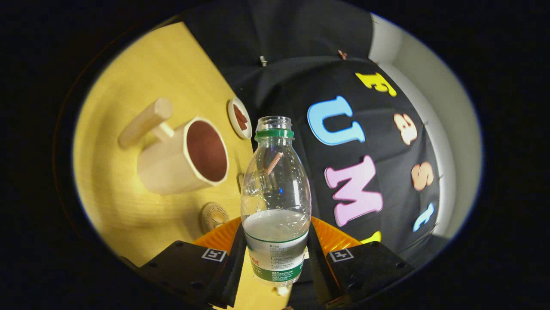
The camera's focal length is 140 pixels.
Measured in 3D, the distance from the cup at <184, 157> to pixel <167, 129> is 4 centimeters.
Checking pixel <293, 221> against pixel <319, 152>, the farther from the camera turns out to be pixel <319, 152>.
Measured from the camera, the cup at <184, 157> is 9 centimeters away.
Between pixel <267, 61> and pixel <253, 225>, the nearer to the camera turns out to be pixel <253, 225>.
As for pixel <389, 187> and pixel <178, 190>, the farther away is pixel <389, 187>.
Measured from the camera, pixel <167, 129> is 9 centimeters away.
